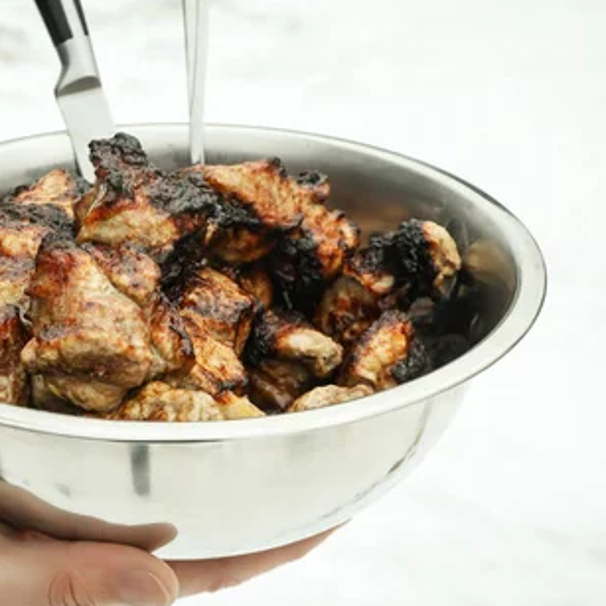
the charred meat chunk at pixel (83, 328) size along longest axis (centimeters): 7
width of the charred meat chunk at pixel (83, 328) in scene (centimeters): 5
